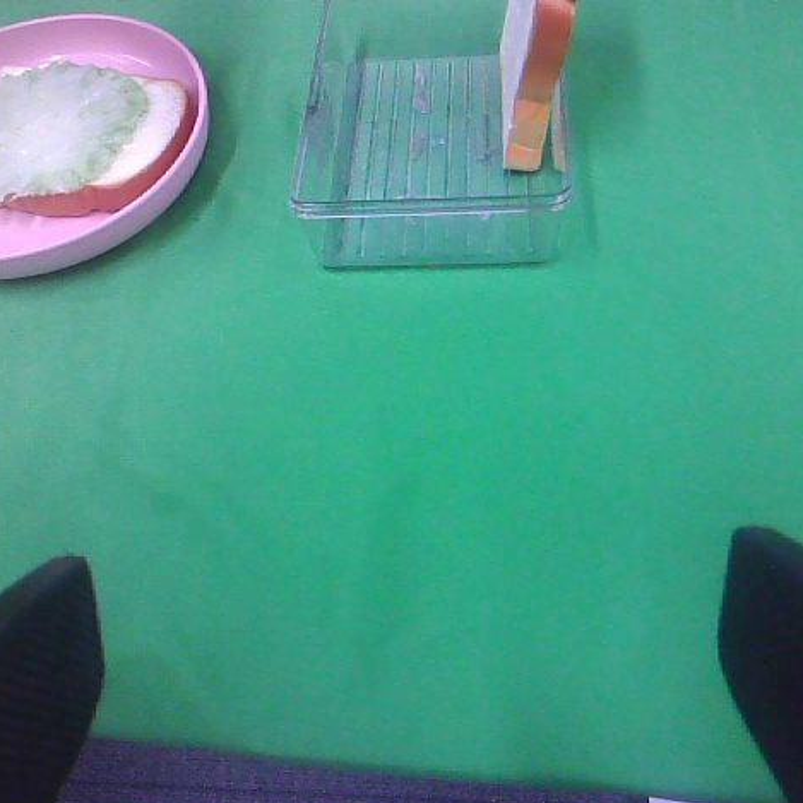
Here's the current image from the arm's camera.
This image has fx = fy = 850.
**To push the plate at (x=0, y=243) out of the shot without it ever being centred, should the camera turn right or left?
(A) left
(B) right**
B

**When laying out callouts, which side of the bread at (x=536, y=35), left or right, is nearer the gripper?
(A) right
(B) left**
B

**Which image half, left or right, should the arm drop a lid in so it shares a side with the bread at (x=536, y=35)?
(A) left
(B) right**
B

